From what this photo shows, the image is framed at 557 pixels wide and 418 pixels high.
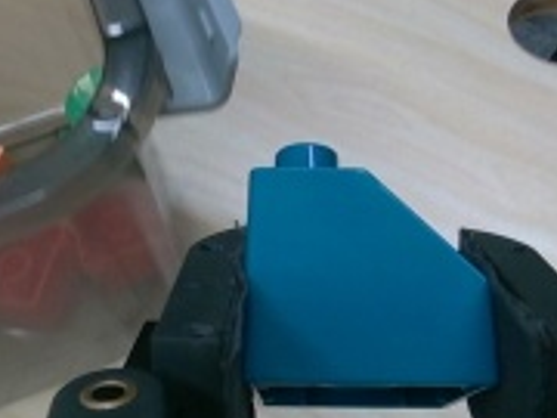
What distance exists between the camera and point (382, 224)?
10.1cm

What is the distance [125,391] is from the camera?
72 millimetres

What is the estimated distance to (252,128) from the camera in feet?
0.962

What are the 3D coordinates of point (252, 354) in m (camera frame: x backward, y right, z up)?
(-0.088, -0.003, -0.019)

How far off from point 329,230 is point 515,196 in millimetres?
181

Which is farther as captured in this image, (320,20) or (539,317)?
(320,20)

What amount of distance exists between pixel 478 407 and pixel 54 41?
0.974 feet

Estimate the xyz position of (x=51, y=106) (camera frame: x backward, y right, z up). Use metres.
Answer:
(-0.311, -0.103, 0.046)

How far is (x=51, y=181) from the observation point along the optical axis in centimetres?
13.0

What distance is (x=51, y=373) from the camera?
23.1cm

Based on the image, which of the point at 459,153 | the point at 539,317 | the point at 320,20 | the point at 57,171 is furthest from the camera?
the point at 320,20

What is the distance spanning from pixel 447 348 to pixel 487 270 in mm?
13

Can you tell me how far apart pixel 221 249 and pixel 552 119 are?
0.714ft

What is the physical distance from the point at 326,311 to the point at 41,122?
0.247 metres

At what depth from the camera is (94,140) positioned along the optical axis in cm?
13.3

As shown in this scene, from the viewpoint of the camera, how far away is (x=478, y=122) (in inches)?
11.07

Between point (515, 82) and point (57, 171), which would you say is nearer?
point (57, 171)

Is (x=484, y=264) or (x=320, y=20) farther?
(x=320, y=20)

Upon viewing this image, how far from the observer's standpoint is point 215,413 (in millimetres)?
74

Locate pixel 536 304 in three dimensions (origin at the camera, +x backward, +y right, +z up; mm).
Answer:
(-81, 32, -12)

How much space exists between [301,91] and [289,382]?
0.226m

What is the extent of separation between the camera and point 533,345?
0.075 m

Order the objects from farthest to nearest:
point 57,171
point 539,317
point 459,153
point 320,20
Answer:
point 320,20 → point 459,153 → point 57,171 → point 539,317
